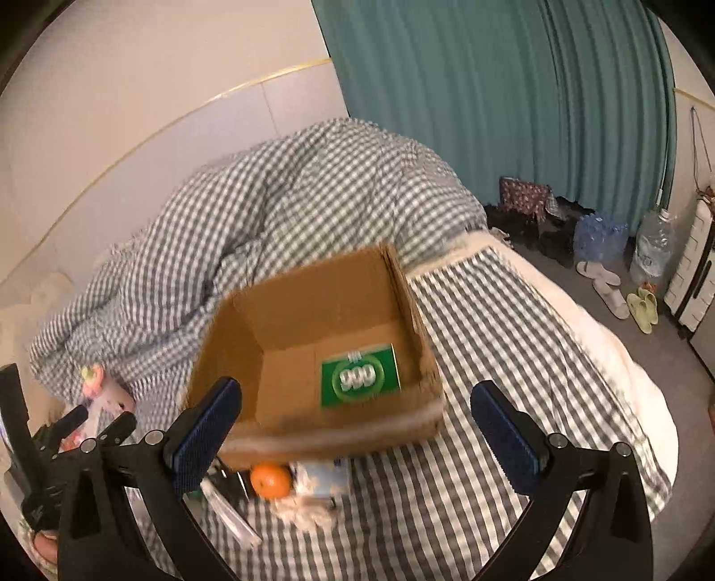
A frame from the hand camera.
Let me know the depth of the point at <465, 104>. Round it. The camera is separated from the point at <465, 104> by 47 inches.
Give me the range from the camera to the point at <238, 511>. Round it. The distance from the camera to the point at <238, 511> comes out to 11 inches.
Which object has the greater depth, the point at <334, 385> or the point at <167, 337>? Of the pair the point at <334, 385> and the point at <167, 337>, the one farther out is the point at <167, 337>.
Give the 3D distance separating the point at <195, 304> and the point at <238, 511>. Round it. As the crow flies, the point at <195, 304> to the point at <238, 511> is 16 inches.
